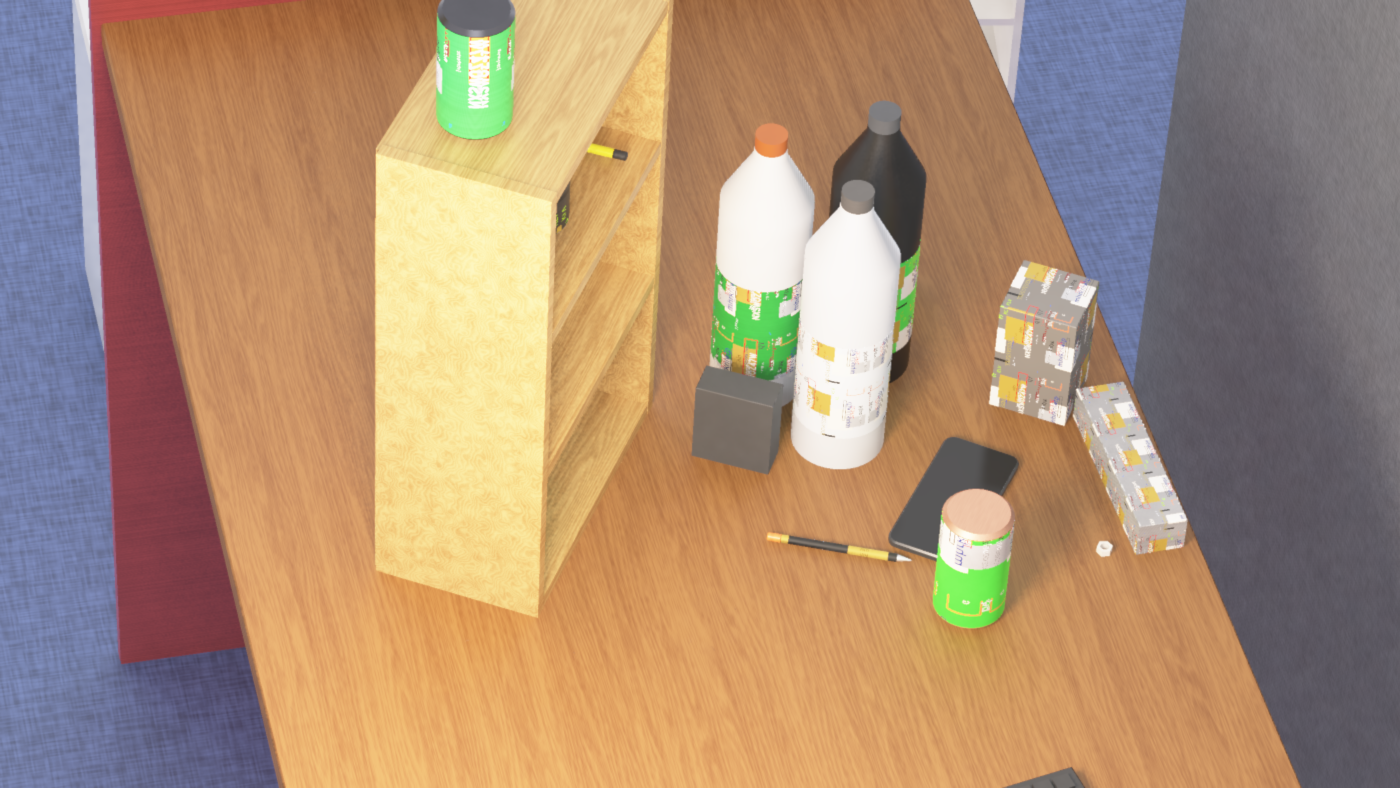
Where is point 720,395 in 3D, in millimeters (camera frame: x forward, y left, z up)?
(4935, -19, -1)

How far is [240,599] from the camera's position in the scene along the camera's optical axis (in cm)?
484.0

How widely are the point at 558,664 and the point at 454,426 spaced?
0.818 ft

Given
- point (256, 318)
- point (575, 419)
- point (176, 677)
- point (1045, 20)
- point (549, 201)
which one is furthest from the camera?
point (1045, 20)

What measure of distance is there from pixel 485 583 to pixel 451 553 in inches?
1.67

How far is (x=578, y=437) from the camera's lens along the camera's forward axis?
196.55 inches

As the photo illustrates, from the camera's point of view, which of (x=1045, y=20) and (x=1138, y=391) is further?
(x=1045, y=20)

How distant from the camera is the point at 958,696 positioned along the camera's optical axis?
4.791 metres

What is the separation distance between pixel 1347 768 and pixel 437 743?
1.245 m

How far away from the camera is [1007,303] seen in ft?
16.349

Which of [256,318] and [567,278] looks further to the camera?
[256,318]

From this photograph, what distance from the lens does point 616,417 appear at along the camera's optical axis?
197.41 inches

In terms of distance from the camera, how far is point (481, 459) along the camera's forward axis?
4727 millimetres

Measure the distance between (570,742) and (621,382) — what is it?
43.7 cm

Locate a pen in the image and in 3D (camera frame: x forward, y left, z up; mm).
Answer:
(835, 547), at (4911, -125, -142)

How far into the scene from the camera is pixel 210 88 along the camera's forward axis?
5.352 m

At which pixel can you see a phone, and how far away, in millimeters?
(944,482), 4977 millimeters

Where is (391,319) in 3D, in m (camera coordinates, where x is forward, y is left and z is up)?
(4.649, 0.270, 0.065)

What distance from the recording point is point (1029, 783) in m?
4.699
